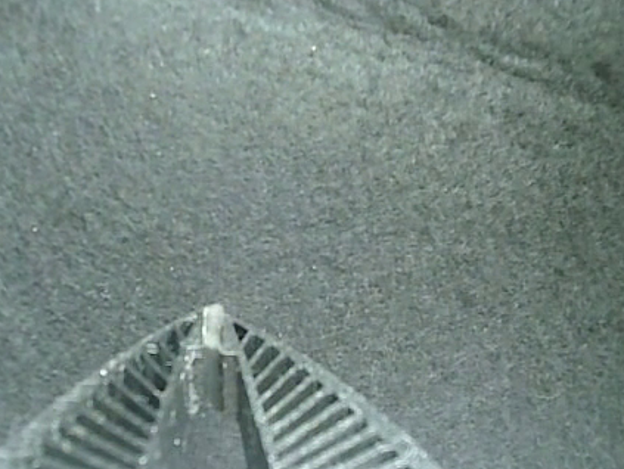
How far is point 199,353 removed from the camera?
118 mm

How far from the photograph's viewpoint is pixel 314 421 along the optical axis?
99 millimetres

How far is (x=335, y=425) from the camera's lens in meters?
0.098

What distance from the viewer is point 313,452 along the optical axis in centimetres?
9.3

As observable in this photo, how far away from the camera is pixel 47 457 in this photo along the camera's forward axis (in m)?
0.086
